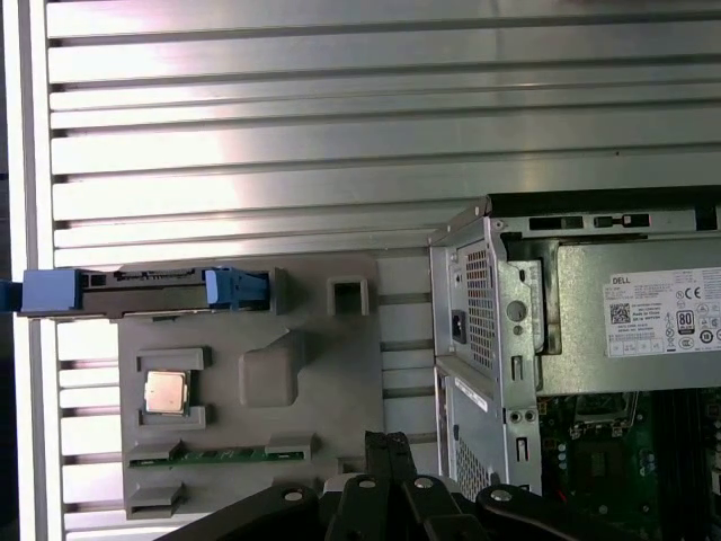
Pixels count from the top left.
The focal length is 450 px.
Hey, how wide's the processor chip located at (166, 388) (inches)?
~1.3 inches
